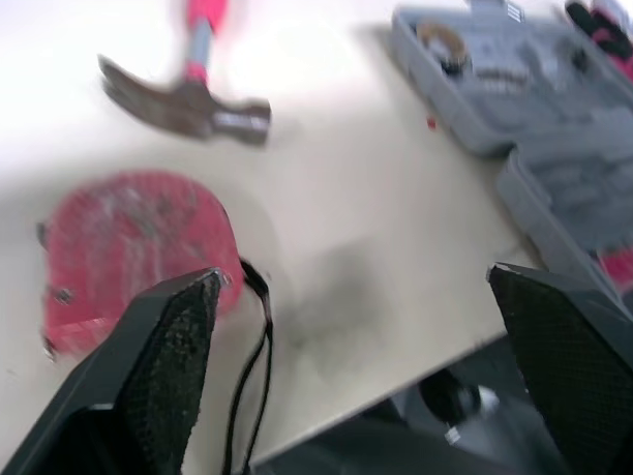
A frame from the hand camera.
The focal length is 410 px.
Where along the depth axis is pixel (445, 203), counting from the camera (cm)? I'd estimate 19.5 cm.
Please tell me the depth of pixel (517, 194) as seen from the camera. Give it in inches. Depth: 7.8 in.
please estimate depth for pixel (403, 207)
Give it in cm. Roughly 18.7 cm.
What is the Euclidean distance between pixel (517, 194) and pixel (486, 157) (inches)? I'd say 1.3 in.
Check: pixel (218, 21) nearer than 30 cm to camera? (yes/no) Yes.
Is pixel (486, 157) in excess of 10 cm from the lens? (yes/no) Yes.
